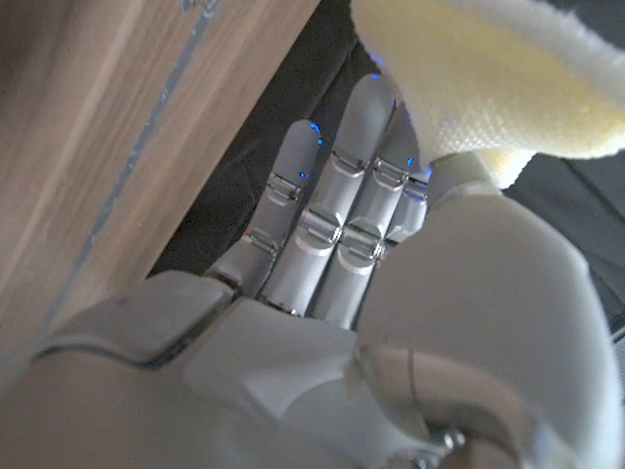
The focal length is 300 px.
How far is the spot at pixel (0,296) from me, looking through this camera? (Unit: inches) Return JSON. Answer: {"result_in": 12.0}
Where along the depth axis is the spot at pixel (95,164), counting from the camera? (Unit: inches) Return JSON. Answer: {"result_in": 11.6}
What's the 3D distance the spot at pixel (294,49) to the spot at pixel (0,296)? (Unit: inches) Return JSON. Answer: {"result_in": 18.1}
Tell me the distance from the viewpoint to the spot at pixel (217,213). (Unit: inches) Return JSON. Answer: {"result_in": 25.1}
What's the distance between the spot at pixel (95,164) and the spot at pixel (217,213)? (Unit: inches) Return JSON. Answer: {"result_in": 13.5}
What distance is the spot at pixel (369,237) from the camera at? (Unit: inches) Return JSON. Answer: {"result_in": 4.6}
